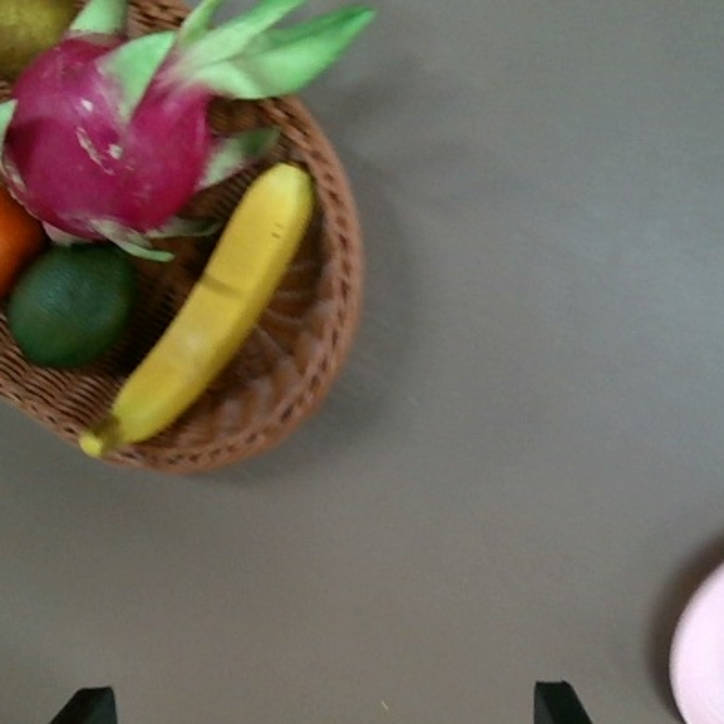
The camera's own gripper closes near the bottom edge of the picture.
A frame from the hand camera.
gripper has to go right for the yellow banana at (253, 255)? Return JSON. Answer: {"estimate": false}
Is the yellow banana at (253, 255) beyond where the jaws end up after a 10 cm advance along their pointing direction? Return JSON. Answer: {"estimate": true}
